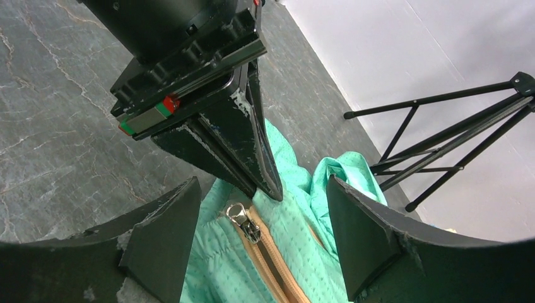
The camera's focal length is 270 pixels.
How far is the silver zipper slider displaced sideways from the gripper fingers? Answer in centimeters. 1.6 left
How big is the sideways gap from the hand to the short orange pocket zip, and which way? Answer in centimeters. 0.3 left
